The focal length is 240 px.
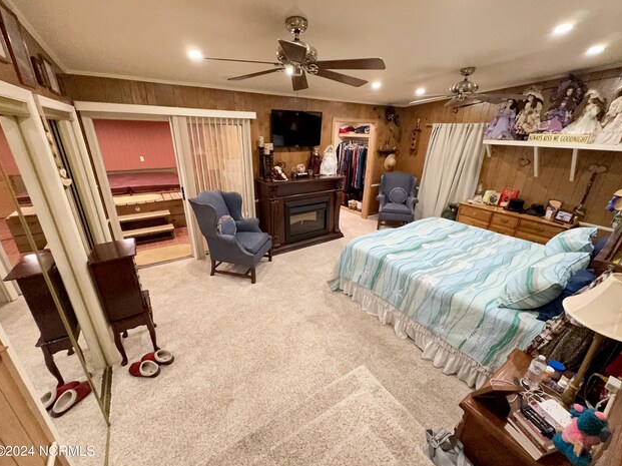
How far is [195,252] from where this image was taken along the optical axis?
357cm

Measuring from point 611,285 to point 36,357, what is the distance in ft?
10.6

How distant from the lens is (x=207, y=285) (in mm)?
2976

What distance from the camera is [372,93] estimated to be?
3765mm

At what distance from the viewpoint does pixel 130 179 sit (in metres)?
4.91

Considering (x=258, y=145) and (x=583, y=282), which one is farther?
(x=258, y=145)

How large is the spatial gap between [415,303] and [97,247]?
259cm

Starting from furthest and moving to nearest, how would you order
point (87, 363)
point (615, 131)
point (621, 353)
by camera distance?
1. point (615, 131)
2. point (87, 363)
3. point (621, 353)

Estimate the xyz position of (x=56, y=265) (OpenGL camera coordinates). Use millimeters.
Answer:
(-1603, -202, -1534)

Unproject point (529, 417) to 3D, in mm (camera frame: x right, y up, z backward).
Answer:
(892, -752, -964)

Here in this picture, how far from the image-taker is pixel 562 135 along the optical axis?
2.74 metres

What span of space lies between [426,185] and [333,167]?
1.93 meters

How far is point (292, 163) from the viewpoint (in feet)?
13.7

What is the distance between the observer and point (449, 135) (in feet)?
13.5

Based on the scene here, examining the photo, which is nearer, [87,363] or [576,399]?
[576,399]

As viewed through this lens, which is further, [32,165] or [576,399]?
[32,165]

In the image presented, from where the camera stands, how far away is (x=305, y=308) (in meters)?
2.57

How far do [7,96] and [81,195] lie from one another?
5.64 feet

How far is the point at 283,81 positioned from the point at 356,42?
1389mm

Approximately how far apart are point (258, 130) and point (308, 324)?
2917 mm

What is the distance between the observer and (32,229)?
49.1 inches

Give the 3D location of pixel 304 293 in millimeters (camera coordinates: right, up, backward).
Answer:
(-69, -710, -2827)

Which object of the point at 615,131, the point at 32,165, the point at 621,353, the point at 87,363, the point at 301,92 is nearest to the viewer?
the point at 621,353
